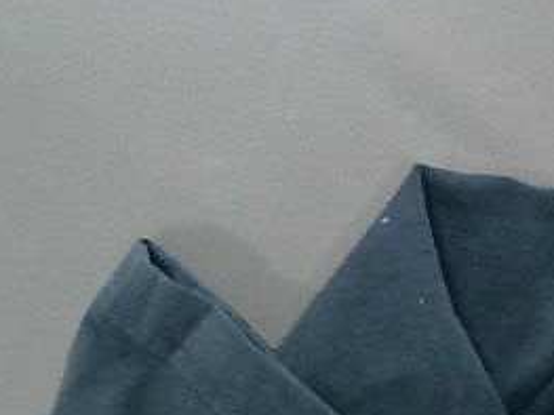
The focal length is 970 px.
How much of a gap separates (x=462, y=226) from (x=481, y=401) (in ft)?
0.15

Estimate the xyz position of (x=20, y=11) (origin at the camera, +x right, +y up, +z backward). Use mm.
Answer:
(-74, 57, -290)

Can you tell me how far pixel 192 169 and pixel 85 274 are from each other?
0.04 meters

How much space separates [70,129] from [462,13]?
0.380 feet

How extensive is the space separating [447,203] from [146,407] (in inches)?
3.95

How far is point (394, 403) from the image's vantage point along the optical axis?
0.26 metres

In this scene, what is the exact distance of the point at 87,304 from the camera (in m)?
0.29

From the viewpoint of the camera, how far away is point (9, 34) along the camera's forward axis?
0.954 feet

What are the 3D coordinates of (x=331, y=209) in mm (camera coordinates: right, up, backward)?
(15, -1, -269)

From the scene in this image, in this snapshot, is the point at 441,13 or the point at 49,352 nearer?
the point at 441,13

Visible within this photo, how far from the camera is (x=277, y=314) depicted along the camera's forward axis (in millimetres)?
273

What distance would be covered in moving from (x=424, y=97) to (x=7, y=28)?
123 millimetres

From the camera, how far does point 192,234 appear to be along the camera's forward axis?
0.913 feet

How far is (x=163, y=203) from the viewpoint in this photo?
280 millimetres

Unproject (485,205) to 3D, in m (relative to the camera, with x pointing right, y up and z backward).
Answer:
(0.055, 0.001, -0.255)

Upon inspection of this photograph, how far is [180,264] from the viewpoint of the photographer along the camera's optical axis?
27.5cm

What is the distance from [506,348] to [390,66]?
82 millimetres

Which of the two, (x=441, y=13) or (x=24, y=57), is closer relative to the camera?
(x=441, y=13)

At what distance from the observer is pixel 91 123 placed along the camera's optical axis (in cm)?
28.5

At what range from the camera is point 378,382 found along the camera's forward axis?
255 millimetres
